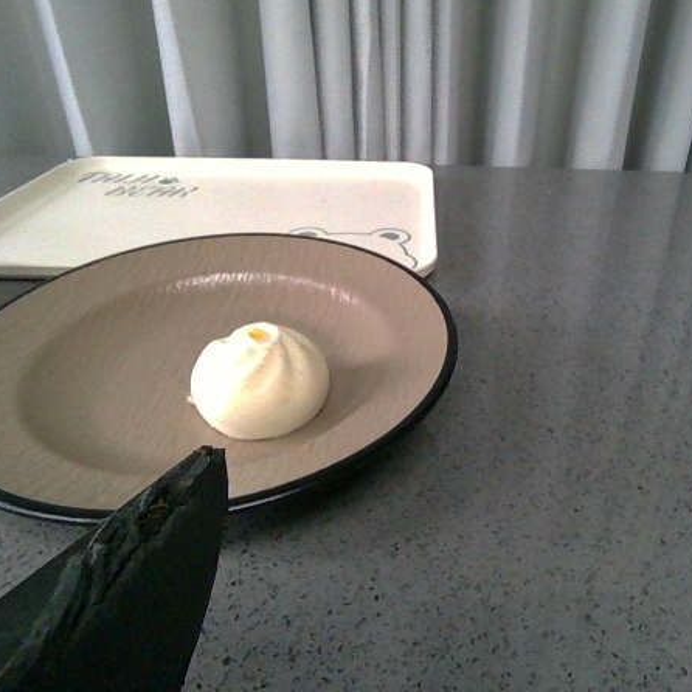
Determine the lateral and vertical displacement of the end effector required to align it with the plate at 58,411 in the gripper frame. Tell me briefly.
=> You'd move 16.3 cm to the left and 9.5 cm down.
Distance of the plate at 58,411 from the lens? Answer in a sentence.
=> The plate at 58,411 appears at a camera distance of 26.6 cm.
